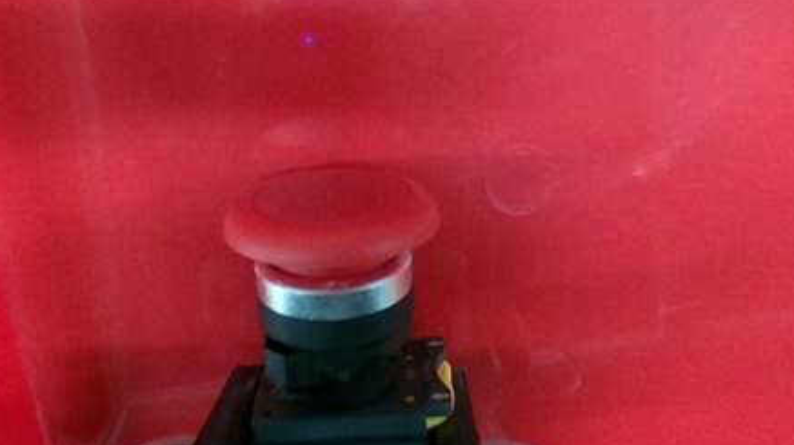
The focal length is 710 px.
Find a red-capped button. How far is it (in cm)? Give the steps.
Location: (342, 220)
Edge pixels: (224, 229), (438, 214)
Size in the image = √((438 - 224)² + (229 - 214)²) = 215 px
Real size ≈ 4.1 cm
Distance from the camera = focal length · real size / size in the image = 710 · 4.1 / 215 = 13.5 cm
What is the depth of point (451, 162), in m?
0.152
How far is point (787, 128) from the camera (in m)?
0.157
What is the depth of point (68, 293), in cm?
15.1
